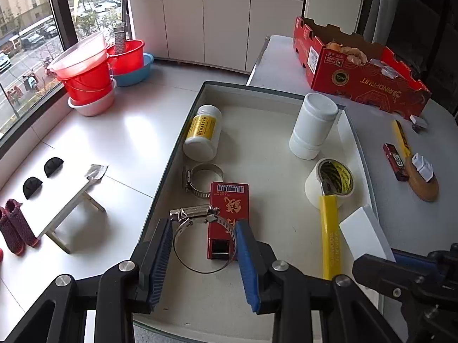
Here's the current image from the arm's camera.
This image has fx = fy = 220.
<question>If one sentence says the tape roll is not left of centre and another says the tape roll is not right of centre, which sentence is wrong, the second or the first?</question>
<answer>the second</answer>
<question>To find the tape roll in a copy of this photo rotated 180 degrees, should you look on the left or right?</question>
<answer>left</answer>
